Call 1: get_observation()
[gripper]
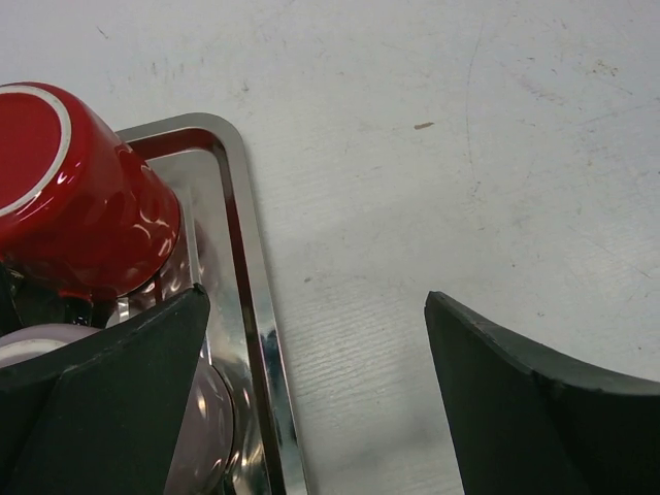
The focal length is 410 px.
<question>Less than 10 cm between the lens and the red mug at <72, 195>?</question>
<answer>No.</answer>
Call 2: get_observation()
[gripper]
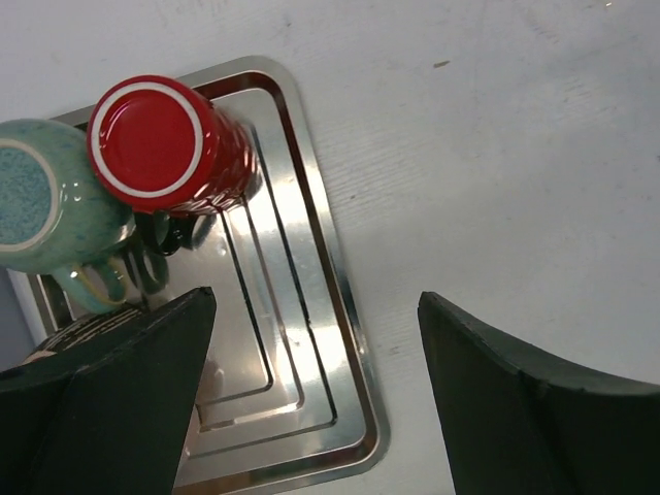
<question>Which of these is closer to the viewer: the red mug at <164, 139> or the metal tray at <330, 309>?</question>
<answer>The red mug.</answer>
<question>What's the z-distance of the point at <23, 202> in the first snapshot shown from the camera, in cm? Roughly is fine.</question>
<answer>16 cm.</answer>
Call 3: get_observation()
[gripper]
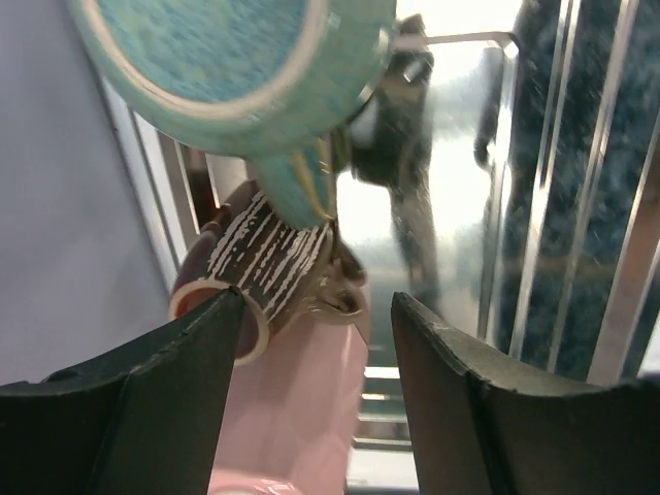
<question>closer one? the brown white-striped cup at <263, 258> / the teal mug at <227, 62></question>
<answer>The teal mug.</answer>
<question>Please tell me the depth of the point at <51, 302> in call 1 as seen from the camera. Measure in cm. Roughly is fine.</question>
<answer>23 cm.</answer>
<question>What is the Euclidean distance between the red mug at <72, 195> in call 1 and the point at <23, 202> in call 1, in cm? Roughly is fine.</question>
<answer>2 cm.</answer>
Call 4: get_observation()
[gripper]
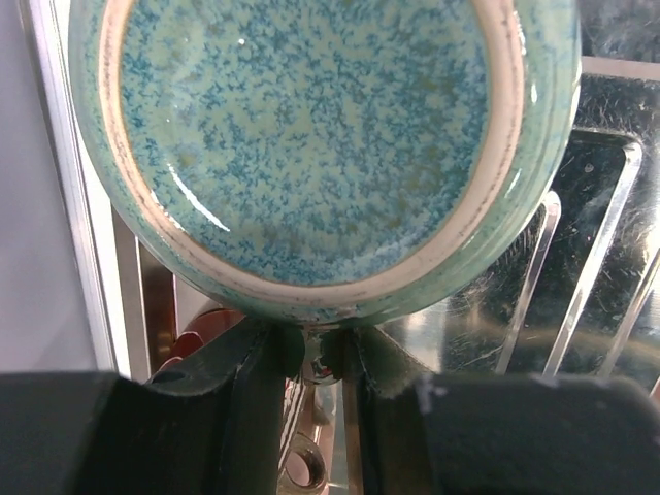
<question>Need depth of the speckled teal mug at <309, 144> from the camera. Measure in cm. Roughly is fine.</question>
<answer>9 cm.</answer>
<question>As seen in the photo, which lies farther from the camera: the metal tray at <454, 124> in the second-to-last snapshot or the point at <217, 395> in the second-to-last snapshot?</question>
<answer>The metal tray at <454, 124> in the second-to-last snapshot.</answer>
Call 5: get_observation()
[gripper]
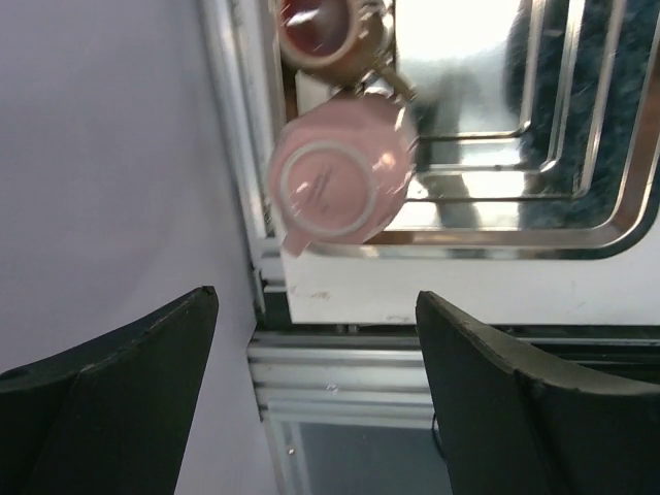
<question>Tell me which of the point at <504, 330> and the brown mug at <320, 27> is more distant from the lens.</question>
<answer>The point at <504, 330>.</answer>
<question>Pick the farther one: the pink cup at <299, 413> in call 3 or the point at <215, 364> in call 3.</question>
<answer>The pink cup at <299, 413> in call 3.</answer>
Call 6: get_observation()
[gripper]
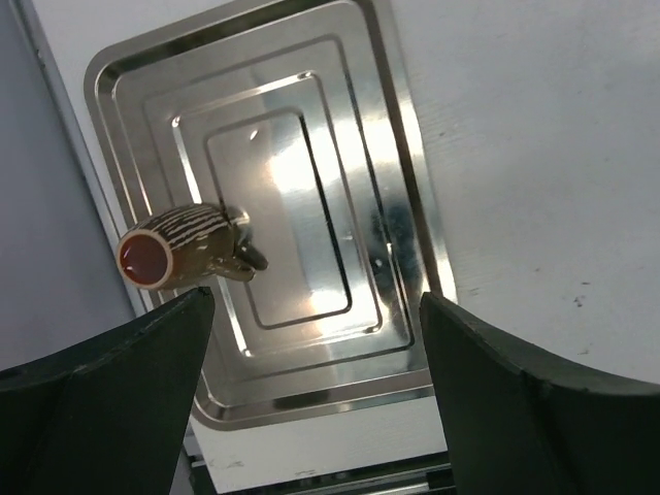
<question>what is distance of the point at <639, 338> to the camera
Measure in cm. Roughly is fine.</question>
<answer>32 cm.</answer>
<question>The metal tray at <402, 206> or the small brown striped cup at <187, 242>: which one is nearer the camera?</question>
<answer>The small brown striped cup.</answer>
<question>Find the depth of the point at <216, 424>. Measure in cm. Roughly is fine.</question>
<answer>37 cm.</answer>
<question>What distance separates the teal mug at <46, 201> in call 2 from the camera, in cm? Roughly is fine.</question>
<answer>25 cm.</answer>
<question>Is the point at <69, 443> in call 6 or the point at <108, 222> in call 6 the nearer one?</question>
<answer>The point at <69, 443> in call 6.</answer>
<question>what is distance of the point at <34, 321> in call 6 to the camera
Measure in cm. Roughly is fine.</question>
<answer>31 cm.</answer>
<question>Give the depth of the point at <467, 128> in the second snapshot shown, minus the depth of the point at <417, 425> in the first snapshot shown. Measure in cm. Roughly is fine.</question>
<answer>12 cm.</answer>
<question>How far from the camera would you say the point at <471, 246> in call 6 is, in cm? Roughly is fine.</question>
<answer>33 cm.</answer>
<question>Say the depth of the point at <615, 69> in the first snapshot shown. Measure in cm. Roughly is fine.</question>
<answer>26 cm.</answer>
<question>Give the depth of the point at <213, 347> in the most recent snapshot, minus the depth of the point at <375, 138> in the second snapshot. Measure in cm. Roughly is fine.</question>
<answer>5 cm.</answer>
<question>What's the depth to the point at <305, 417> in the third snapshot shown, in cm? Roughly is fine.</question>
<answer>18 cm.</answer>
